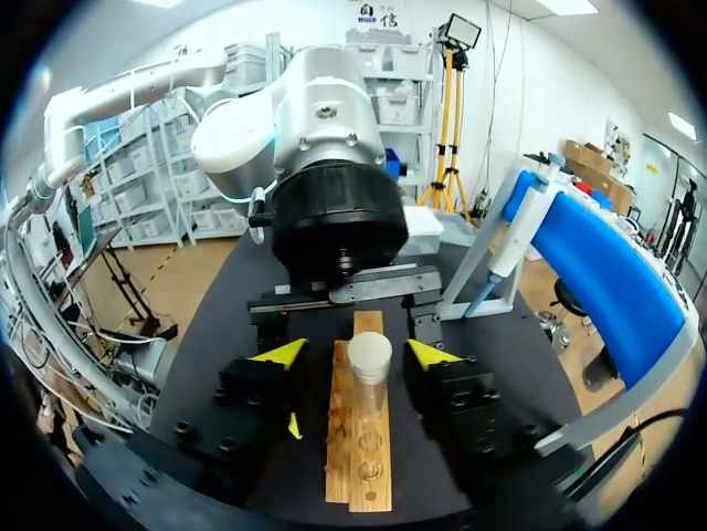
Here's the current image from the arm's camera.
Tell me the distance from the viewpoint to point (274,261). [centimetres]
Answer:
53.2 cm
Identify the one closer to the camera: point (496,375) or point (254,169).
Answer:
Point (254,169)
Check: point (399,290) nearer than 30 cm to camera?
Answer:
Yes
